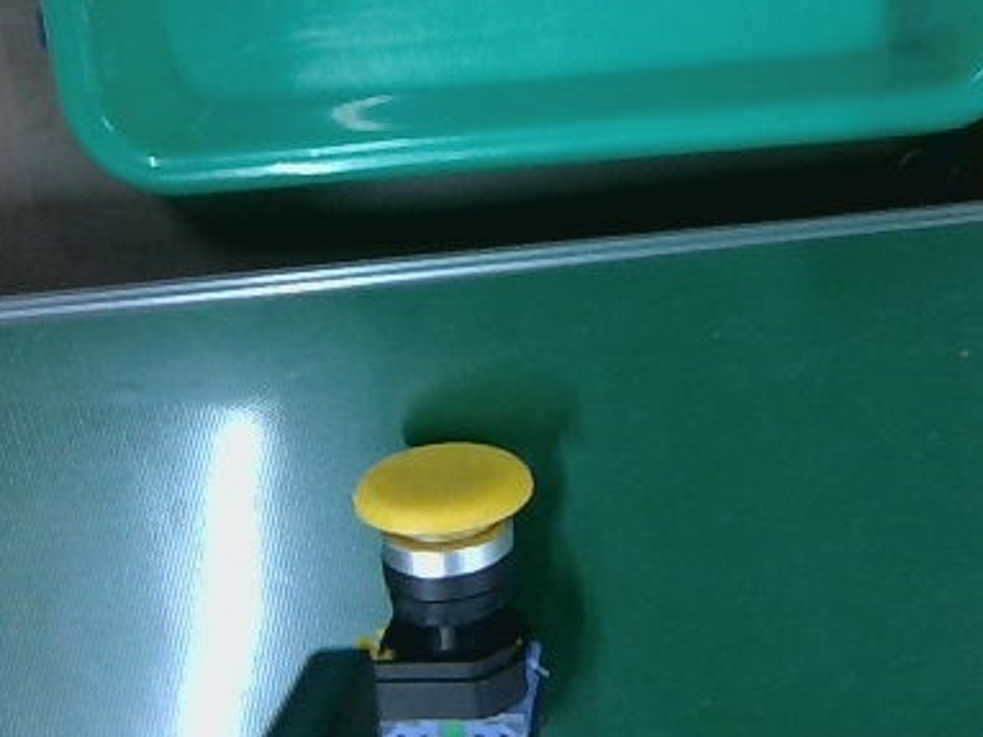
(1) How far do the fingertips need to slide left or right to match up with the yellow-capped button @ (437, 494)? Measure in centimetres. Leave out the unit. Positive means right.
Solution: -5.7
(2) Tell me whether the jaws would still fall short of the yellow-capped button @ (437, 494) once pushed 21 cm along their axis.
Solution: No
